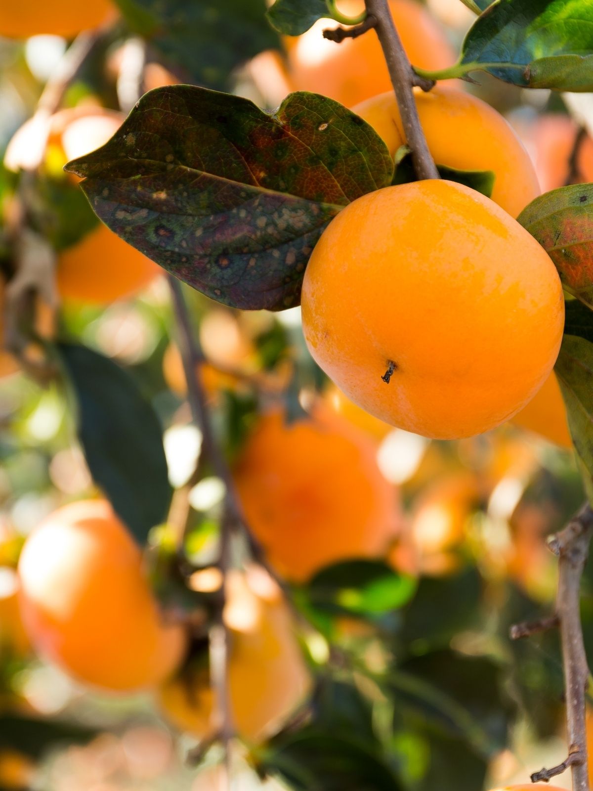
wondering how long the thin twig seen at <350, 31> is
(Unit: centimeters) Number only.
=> 1.5
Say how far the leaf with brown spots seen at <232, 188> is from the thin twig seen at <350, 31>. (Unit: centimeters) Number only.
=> 5.4
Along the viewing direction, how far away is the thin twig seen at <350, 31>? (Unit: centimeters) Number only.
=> 35.2
